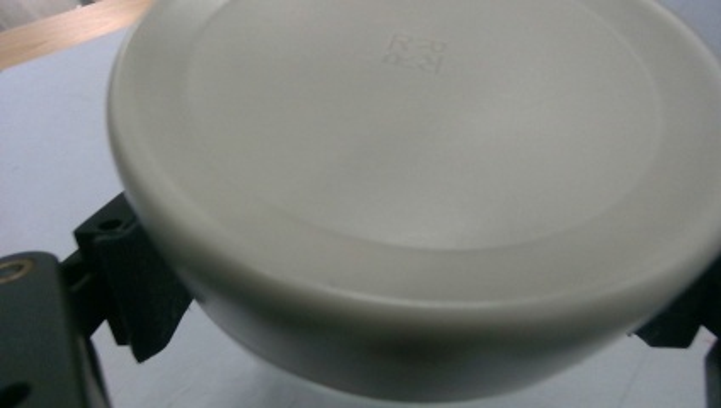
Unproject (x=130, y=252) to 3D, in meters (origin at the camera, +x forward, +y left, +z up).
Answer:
(0.073, 0.046, -0.010)

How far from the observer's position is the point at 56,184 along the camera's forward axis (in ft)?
0.639

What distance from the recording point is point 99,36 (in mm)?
278

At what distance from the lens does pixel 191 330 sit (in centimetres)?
15.6

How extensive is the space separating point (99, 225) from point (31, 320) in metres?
0.020

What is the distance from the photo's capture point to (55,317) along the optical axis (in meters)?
0.061

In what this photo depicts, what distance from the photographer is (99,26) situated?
1.020 ft

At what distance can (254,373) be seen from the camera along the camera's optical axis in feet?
0.483

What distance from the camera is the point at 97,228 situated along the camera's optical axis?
0.242 ft

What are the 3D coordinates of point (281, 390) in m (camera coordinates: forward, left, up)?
(0.144, 0.031, -0.073)

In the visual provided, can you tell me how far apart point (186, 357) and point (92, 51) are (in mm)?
244

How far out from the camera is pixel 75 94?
0.238m

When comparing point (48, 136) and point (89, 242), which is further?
point (48, 136)

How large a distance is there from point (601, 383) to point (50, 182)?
282mm

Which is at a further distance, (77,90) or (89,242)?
(77,90)

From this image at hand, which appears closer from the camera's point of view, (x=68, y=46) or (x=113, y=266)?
(x=113, y=266)

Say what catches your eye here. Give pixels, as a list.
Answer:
- bowl [425,153]

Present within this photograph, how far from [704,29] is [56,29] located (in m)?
0.562
